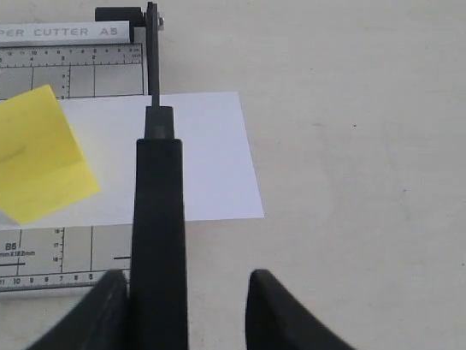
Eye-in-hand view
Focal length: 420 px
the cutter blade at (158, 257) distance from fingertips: 1.6 centimeters
